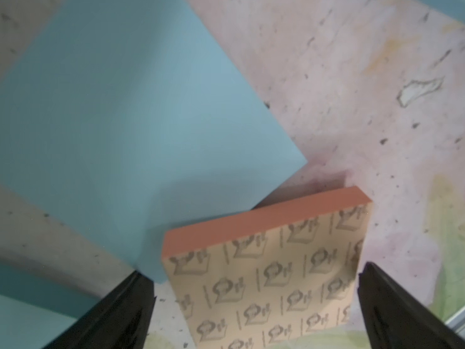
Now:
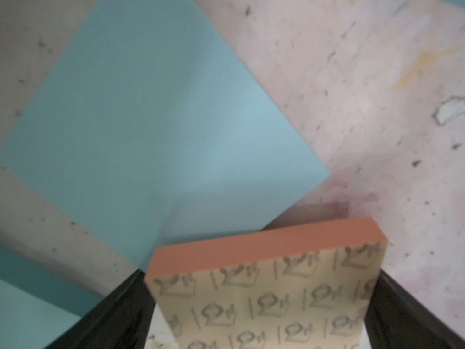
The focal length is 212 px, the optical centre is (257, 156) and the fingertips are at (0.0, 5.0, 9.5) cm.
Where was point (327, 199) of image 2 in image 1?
[308, 177]
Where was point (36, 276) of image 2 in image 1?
[5, 275]
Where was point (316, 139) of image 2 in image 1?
[297, 121]
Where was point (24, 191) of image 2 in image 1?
out of view
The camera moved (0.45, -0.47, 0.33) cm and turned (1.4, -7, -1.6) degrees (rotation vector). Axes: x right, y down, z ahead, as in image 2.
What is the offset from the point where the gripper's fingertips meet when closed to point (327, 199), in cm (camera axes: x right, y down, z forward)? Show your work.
Same point in image 1: (308, 177)
Lens distortion: small
Without the rotation = (308, 177) rotated by (-1.4, 7, 1.6) degrees = (336, 185)
Parallax in y = 185 − 199 = -14 px
Pixels from centre = 185 − 156 = 29 px
Depth = (focal length × move down − pixels from centre × move ahead) ÷ parallax = (212 × (-0.47) − 29 × 0.33) ÷ (-14) = (-99.64 − 9.57) ÷ (-14) = -109.21 ÷ (-14) = 7.8 cm
Right of the camera = (x − centre x) × depth ÷ focal length = (327 − 257) × 7.8 ÷ 212 = 2.6 cm
Down from the camera = (y − centre y) × depth ÷ focal length = (199 − 156) × 7.8 ÷ 212 = 1.6 cm
From the fingertips = (right, down, depth) − fingertips = (2.6, 1.6, 7.8) − (0.0, 5.0, 9.5) = (2.6, -3.4, -1.7) cm
Between the fingers? no
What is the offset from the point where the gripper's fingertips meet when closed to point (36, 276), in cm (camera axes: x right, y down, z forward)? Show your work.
Same point in image 1: (5, 275)
Lens distortion: small
Without the rotation = (5, 275) rotated by (-1.4, 7, 1.6) degrees = (55, 261)
Parallax in x = 55 − 36 = 19 px
Pixels from centre = 55 − 257 = -202 px
Depth = (focal length × move right − pixels from centre × move ahead) ÷ parallax = (212 × 0.45 − (-202) × 0.33) ÷ 19 = (95.4 − (-66.66)) ÷ 19 = 162.06 ÷ 19 = 8.5 cm
Right of the camera ≈ -8.9 cm
Down from the camera ≈ 4.5 cm
From the fingertips = (right, down, depth) − fingertips = (-8.9, 4.5, 8.5) − (0.0, 5.0, 9.5) = (-8.9, -0.5, -1.0) cm
Between the fingers? no
